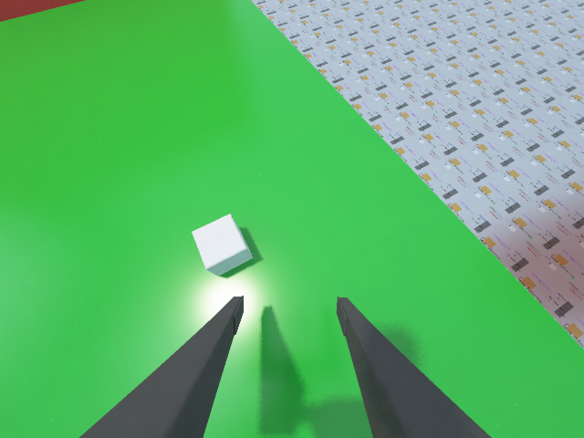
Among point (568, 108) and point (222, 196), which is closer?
point (222, 196)

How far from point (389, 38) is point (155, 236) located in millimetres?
2559

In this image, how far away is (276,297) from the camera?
0.232 meters

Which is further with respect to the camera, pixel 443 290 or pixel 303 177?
pixel 303 177

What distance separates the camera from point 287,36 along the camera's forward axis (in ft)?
6.613

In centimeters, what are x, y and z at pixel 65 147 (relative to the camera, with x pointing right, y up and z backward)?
(-33.1, 10.5, -32.5)

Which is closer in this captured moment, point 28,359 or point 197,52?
point 28,359

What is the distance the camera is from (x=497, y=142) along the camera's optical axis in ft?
4.771

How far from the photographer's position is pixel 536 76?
1.718 m

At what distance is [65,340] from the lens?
0.721ft

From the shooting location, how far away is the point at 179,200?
284mm

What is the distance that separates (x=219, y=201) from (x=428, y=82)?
2.100 meters

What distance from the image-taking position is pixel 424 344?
212mm

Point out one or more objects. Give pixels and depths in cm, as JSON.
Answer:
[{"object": "block", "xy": [222, 245], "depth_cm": 21.7}]

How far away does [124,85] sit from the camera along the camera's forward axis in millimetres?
381

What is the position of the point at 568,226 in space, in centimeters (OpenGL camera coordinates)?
(149.0, -4.2, -120.3)

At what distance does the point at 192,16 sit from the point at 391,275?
0.624 metres

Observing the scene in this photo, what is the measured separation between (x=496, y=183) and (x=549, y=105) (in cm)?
89.7
